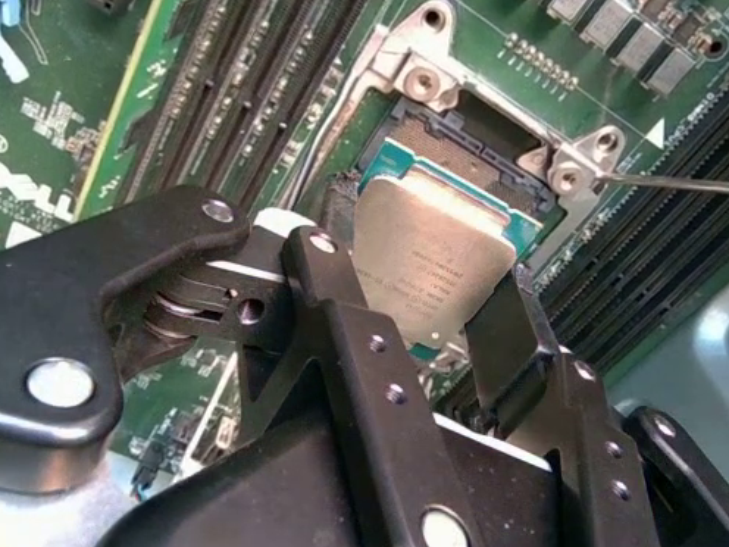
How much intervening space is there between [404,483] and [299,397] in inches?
1.18

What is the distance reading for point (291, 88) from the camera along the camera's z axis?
14.6 cm

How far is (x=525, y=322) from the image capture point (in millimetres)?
134

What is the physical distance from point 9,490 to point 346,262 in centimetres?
6.5

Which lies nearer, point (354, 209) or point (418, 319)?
point (354, 209)

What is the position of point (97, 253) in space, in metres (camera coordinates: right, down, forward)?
(-0.037, -0.003, 0.081)

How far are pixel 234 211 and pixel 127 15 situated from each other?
0.068 meters

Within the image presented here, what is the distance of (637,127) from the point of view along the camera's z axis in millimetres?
151

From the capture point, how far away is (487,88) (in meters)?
0.141

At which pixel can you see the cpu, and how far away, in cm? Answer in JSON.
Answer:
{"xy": [434, 250], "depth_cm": 14.4}

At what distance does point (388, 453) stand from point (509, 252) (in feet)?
0.294

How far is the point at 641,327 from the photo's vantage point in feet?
0.593

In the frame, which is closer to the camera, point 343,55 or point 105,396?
point 105,396

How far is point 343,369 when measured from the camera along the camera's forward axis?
7.7 centimetres

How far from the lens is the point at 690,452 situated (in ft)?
0.347

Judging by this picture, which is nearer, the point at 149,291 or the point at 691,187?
the point at 149,291

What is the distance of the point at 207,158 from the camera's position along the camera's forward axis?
15.5cm

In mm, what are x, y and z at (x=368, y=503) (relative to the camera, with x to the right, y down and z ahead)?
(0, 25, 63)
